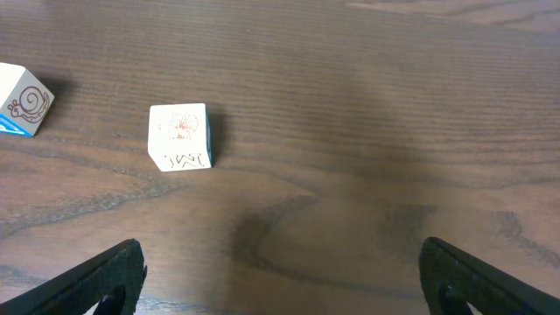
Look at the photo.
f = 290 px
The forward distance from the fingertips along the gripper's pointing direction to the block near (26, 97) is 8.6 cm.
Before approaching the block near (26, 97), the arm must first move 14.3 cm to the left and 3.5 cm up.
